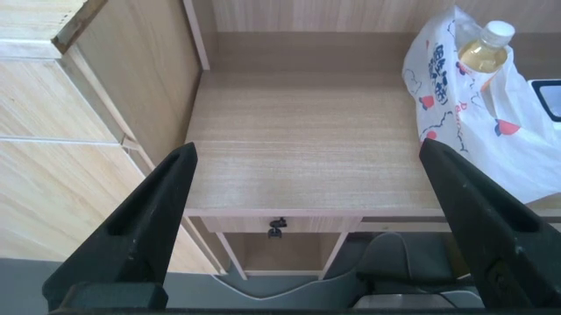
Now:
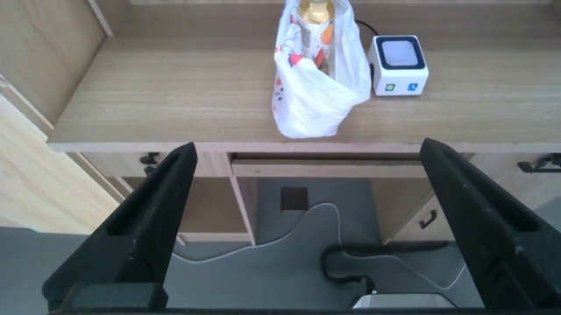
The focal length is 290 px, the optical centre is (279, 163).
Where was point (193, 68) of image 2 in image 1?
[312, 111]
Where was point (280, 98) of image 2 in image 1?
hidden
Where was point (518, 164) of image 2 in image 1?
out of view
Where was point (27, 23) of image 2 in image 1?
[152, 70]
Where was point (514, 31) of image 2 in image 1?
out of view
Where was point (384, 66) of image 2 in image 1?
[552, 118]
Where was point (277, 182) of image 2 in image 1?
hidden
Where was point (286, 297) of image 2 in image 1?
out of view
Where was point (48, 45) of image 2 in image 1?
[164, 91]
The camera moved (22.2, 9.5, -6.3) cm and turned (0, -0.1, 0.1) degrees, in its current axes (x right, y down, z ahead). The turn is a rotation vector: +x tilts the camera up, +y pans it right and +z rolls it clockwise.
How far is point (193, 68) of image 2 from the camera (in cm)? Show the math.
Match in image 1: (312, 111)
Lens distortion: small
Corrected for the turn = (312, 111) rotated by (0, 0.1, -0.1) degrees = (312, 111)
Disparity in x = 312 - 193 = 119 px
Pixels from centre = 312 - 279 = 33 px
Depth = (focal length × move right - pixels from centre × move ahead) / disparity = (290 × 22.2 - 33 × (-6.3)) / 119 = (6438 - (-207.9)) / 119 = 6645.9 / 119 = 55.8 cm
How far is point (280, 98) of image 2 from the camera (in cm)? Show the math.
Match in image 1: hidden, so can't triangulate
Depth ≈ 45.7 cm
